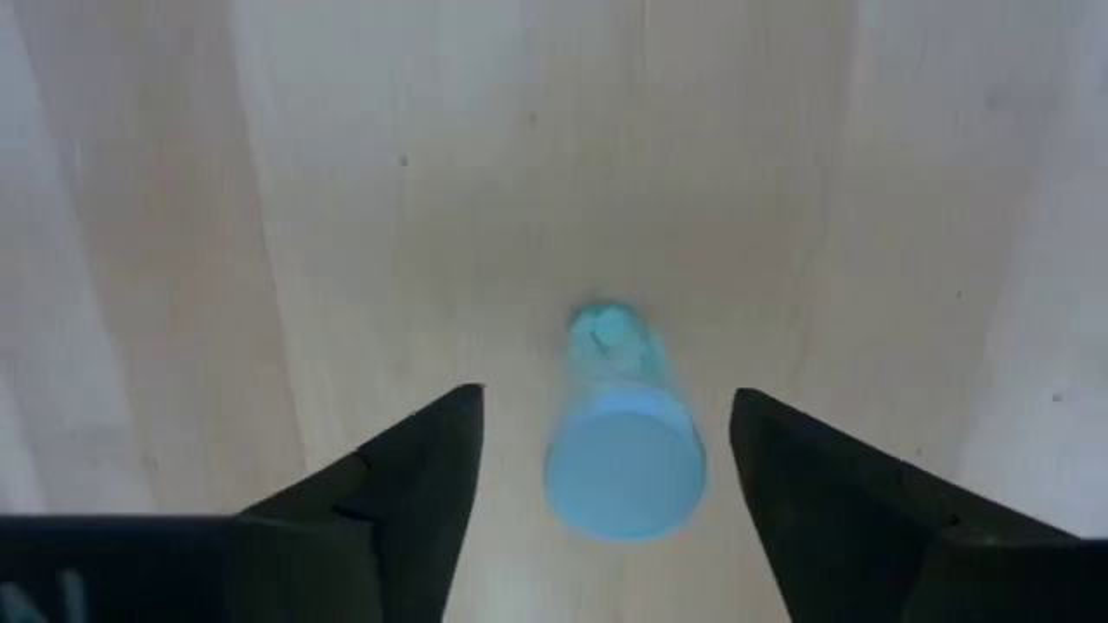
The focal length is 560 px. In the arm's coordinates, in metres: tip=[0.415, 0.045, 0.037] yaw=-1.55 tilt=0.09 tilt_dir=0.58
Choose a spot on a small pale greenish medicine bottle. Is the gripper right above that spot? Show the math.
Small pale greenish medicine bottle: at (624, 454)
Going straight down, the gripper lands at: (611, 414)
Gap right in the image ≈ 0.001 m
Gap up in the image ≈ 0.004 m
Image right, in the arm's axes = (cos(yaw), sin(yaw)) = (cos(-1.55), sin(-1.55)) = (0.021, -1.000)
Image up, in the arm's axes = (-sin(yaw), cos(yaw)) = (1.000, 0.021)
Move = gap right × image right + gap up × image up = 0.001 × (0.021, -1.000) + 0.004 × (1.000, 0.021) = (0.004, -0.001) m
Target = tip + move = (0.415, 0.045) + (0.004, -0.001) = (0.419, 0.044) m
Length of the move = √(0.004² + (-0.001)²) = 0.004 m
Lined up (within 0.02 m)? 0.004 < 0.02, so yes
